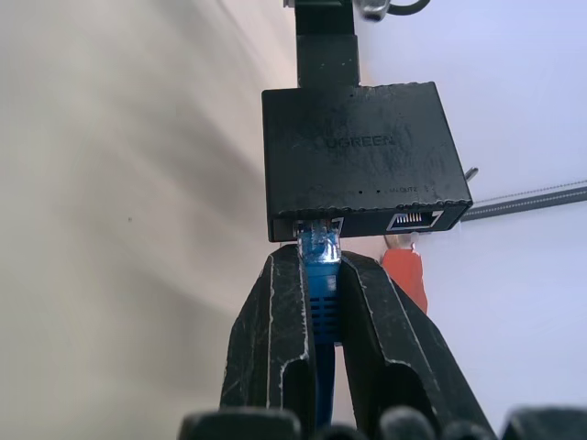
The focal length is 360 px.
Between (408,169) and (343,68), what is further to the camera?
(343,68)

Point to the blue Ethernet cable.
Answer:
(321, 276)

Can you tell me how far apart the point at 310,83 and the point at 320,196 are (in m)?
0.06

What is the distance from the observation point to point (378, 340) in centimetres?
6.2

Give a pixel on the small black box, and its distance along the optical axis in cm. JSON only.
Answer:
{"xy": [362, 159], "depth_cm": 10.4}

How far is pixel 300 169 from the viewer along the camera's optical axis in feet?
0.34

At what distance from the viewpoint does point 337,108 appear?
0.11 m

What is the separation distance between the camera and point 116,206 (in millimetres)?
165

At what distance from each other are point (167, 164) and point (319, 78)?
0.11 m

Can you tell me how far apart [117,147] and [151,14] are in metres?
0.11

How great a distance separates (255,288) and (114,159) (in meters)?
0.12

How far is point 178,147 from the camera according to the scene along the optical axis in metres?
0.21

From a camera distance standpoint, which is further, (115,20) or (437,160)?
(115,20)

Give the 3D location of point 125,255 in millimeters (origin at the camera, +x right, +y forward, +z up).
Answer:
(-74, 163, -16)

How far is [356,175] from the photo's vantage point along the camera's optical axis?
4.01 inches

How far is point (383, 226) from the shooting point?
10.7 centimetres

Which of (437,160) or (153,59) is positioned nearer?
(437,160)

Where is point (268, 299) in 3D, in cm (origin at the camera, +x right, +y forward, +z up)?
(-0.4, 7.1, -1.6)

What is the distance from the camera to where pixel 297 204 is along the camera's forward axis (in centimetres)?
9.7
